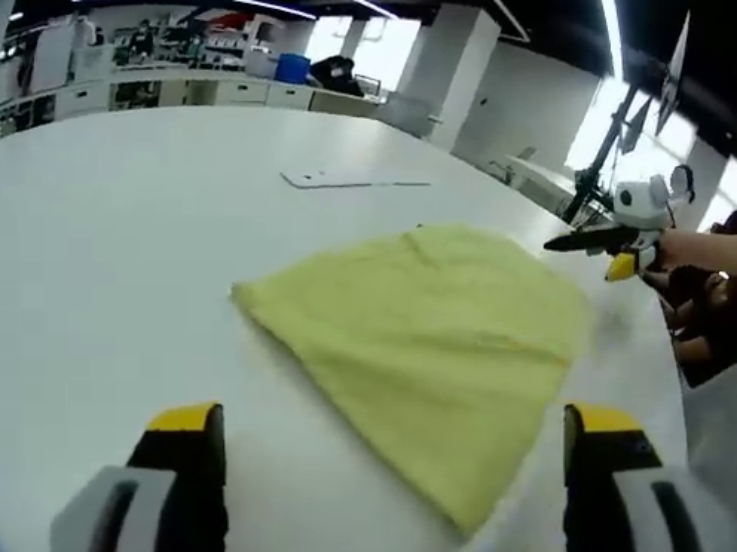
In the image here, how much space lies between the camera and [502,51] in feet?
12.68

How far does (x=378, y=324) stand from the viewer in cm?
21.5

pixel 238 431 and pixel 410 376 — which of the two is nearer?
pixel 238 431

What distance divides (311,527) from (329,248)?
0.23 m

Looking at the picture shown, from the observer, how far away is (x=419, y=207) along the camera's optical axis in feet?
1.47

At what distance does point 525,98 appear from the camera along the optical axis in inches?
153.91

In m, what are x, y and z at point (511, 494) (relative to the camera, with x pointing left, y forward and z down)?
(-0.076, 0.128, 0.122)

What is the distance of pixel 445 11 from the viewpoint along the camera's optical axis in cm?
316.5

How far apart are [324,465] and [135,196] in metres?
0.32

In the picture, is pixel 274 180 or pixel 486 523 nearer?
pixel 486 523

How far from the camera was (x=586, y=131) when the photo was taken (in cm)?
345.9

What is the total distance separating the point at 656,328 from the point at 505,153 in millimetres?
4756

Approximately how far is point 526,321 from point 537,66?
537.3 centimetres

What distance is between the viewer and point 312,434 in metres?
0.14

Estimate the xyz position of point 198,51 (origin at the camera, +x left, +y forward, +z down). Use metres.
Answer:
(2.748, 3.397, -3.487)

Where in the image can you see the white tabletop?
[82, 255]

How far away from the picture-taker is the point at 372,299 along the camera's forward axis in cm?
23.5
